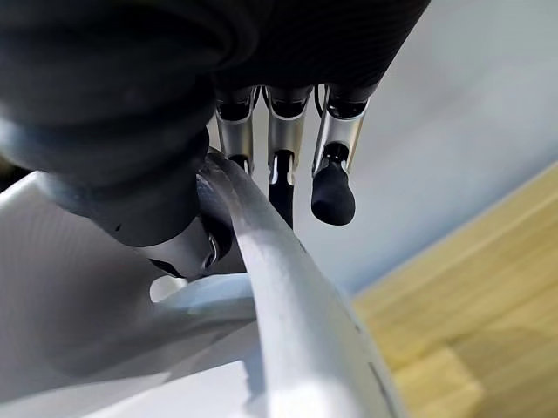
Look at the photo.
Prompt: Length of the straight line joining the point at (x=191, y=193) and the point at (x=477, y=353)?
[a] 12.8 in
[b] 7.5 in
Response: [b]

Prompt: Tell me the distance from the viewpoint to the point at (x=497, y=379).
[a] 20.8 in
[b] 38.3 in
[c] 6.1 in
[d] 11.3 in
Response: [c]

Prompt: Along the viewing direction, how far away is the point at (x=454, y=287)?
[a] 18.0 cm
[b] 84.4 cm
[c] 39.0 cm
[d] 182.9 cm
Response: [a]

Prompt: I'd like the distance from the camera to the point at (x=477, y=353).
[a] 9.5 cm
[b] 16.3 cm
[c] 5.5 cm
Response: [b]

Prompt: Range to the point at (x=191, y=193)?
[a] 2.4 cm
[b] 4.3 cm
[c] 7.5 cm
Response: [c]

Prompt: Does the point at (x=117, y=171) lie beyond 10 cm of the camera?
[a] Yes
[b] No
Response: [b]

